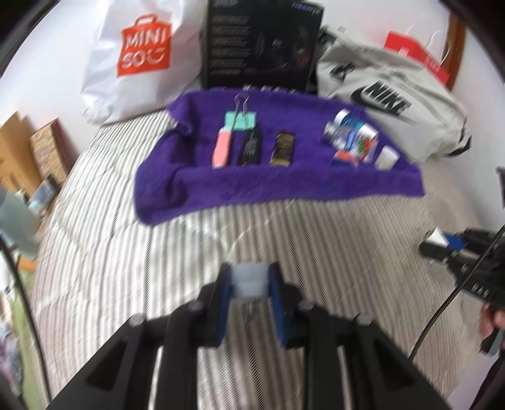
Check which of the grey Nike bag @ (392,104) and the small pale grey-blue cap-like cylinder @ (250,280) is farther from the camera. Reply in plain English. As for the grey Nike bag @ (392,104) and the small pale grey-blue cap-like cylinder @ (250,280), the farther away is the grey Nike bag.
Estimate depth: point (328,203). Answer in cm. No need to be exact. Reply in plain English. From the look of it, point (328,203) is 20 centimetres from the camera.
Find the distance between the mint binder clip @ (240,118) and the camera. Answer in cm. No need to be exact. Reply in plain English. Seen from the camera, the mint binder clip @ (240,118) lies at a depth of 24 centimetres.
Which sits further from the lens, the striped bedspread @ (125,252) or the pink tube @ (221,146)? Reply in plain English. Of the pink tube @ (221,146) and the striped bedspread @ (125,252), the more distant from the viewpoint is the pink tube.
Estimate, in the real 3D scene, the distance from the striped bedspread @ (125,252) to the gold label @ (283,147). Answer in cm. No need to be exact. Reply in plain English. Between the striped bedspread @ (125,252) and the gold label @ (283,147), the distance is 20 centimetres.
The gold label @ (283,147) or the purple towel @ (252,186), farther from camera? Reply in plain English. In this photo, of the gold label @ (283,147) and the purple towel @ (252,186), the more distant one is the gold label.
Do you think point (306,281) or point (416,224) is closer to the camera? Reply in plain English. Comparing how far point (306,281) and point (416,224) are from the camera, the nearer is point (306,281).
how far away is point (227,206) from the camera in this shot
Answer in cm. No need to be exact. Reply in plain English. Seen from the camera, point (227,206) lies at a depth of 18 centimetres.
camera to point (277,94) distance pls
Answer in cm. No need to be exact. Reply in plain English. From the lens, point (277,94) is about 28 centimetres away.
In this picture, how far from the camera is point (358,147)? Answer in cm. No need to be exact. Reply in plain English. From where the picture was taken, point (358,147) is about 23 centimetres away.
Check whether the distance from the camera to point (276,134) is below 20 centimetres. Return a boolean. False
